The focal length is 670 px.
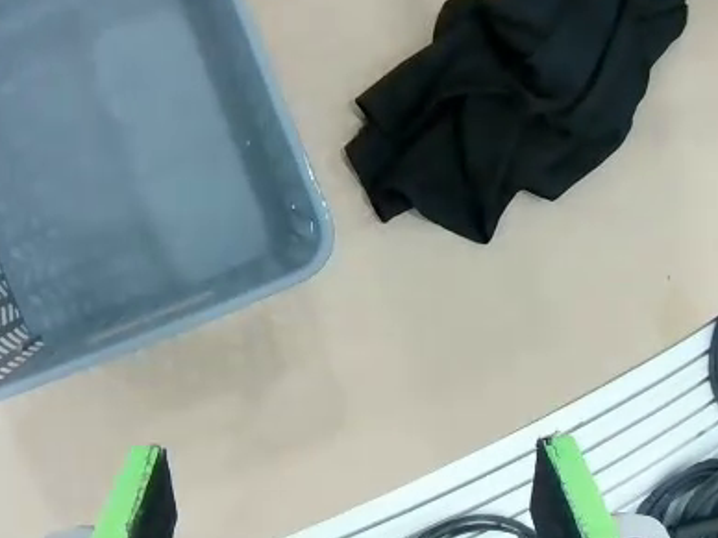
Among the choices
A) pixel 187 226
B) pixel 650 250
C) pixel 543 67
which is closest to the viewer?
pixel 543 67

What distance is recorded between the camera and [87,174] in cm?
42.0

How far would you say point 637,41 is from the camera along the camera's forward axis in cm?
42.9

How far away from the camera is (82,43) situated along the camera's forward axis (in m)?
0.411

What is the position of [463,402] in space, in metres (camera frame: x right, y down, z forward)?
(0.076, 0.096, 0.474)

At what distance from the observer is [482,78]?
1.345ft

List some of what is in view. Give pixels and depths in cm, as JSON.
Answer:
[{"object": "bench", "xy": [487, 333], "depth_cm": 47.3}]

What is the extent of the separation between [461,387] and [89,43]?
1.163ft

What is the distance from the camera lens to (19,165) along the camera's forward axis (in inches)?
16.23

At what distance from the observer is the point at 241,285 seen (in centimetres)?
35.9

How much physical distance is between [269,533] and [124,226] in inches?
9.52

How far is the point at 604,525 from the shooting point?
102mm

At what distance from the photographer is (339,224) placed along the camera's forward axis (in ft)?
1.483

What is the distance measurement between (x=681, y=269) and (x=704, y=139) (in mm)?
107

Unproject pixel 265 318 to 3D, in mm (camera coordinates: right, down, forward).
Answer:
(-63, 34, 449)

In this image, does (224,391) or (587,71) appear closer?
(587,71)

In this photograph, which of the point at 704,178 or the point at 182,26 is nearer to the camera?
the point at 182,26

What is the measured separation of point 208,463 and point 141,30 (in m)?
0.303
